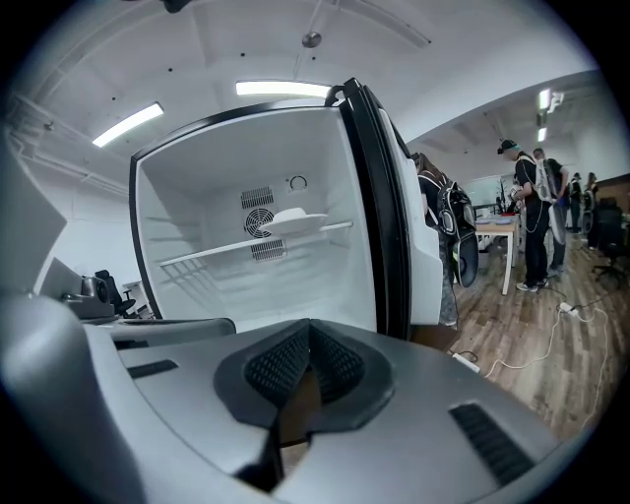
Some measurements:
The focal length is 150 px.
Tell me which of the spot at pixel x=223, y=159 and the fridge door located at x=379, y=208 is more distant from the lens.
The spot at pixel x=223, y=159.

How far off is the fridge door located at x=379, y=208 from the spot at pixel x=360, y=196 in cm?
3.8 cm.

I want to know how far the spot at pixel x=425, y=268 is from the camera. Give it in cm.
19.7 cm.

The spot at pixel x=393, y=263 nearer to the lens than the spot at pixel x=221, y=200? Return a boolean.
True

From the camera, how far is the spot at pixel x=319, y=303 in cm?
42.0 cm.

